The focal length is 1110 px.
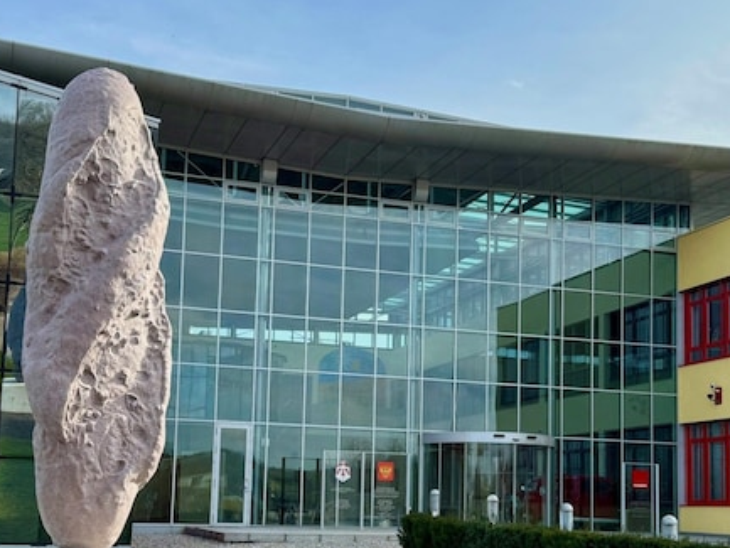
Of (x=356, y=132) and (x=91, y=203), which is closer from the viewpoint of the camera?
(x=91, y=203)

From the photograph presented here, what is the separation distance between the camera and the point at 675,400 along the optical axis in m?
30.8

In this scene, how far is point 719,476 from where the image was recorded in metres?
28.8

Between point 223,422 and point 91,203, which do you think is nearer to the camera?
point 91,203

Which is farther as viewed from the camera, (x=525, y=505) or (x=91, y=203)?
(x=525, y=505)

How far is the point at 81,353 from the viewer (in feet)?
25.4

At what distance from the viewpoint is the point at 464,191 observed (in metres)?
30.1

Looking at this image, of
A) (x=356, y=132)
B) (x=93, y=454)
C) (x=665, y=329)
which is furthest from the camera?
(x=665, y=329)

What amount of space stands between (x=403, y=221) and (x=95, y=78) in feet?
69.8

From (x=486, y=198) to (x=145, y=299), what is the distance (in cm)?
2262

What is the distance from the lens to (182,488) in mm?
26145

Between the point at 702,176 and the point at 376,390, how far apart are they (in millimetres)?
9991

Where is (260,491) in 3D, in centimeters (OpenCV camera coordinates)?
(-254, 529, 2692)

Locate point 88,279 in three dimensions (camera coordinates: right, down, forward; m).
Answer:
(-2.00, 0.04, 7.94)

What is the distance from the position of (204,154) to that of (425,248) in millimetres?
6357

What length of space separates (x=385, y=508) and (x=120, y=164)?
21161 mm

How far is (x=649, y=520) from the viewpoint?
3043 cm

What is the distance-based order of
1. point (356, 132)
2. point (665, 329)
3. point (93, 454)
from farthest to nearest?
point (665, 329)
point (356, 132)
point (93, 454)

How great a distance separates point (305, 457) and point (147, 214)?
65.3 ft

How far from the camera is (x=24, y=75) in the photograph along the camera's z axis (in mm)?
23010

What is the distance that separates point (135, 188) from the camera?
27.4 feet

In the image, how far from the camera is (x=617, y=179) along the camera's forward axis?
97.3ft

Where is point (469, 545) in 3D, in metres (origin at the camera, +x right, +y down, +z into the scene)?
(1.72, 4.50, 18.60)
